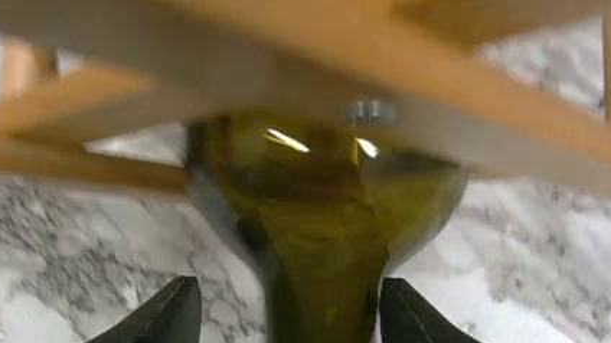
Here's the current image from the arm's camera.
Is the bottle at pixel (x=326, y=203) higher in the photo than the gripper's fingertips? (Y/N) Y.
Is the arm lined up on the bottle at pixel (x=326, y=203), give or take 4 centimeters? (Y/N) Y.
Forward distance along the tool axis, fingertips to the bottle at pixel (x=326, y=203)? 5 millimeters.
